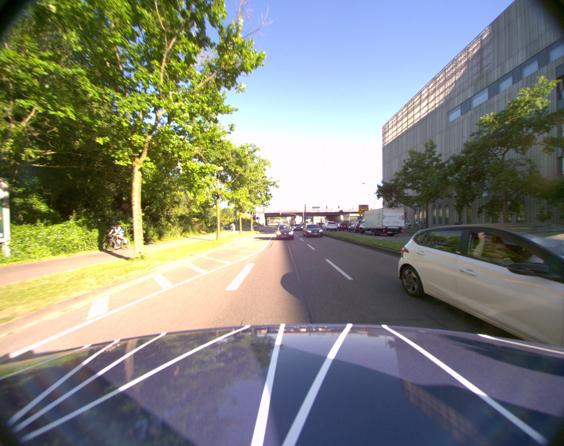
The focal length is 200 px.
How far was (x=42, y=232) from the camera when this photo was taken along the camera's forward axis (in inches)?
403

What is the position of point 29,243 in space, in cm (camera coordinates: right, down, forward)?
(-1214, 87, 948)

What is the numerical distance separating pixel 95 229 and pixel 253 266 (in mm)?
10839

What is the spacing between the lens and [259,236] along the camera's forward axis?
2551 cm

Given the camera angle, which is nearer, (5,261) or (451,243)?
(451,243)

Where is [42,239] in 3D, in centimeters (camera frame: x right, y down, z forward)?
(-1207, 73, 992)

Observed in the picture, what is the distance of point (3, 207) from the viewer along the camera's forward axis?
28.7ft

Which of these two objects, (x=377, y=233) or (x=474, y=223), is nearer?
(x=377, y=233)

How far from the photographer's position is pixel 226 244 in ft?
51.6

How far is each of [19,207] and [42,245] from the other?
370cm

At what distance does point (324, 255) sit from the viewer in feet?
32.3

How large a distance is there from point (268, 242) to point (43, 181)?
1475cm

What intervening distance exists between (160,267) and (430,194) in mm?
31724

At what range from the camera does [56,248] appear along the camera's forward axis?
9.86 meters

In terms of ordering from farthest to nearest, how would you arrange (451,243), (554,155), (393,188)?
1. (393,188)
2. (554,155)
3. (451,243)

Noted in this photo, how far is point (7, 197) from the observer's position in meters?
8.84

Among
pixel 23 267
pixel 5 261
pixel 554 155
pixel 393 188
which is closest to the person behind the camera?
pixel 23 267

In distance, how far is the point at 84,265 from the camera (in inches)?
327

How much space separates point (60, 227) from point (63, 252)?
3.05 metres

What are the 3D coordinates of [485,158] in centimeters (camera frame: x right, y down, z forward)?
(1748, -575, 1714)

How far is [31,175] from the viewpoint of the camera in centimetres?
1125

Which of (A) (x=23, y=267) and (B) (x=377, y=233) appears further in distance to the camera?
(B) (x=377, y=233)

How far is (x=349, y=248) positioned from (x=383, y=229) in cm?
1127
